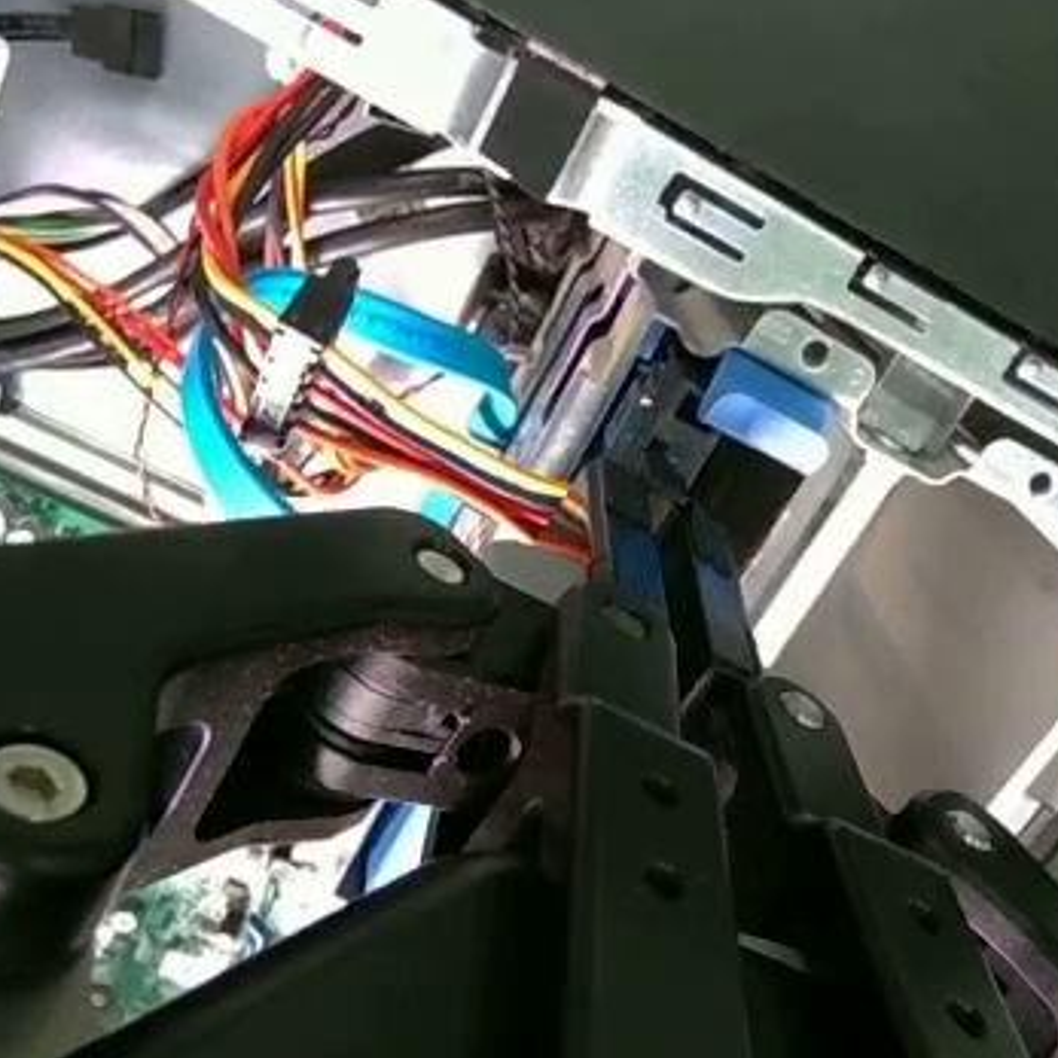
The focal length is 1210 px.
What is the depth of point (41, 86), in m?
0.27
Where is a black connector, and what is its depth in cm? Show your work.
Pixel: (123, 41)
Edges: (70, 37), (164, 45)
Apparent size = sqrt((164 - 70)^2 + (45 - 37)^2) = 94 px
Actual size: about 2.0 cm
Distance from the camera = focal length * actual size / apparent size = 1210 * 2.0 / 94 = 25.7 cm
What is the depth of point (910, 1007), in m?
0.08
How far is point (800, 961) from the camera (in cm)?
9.6
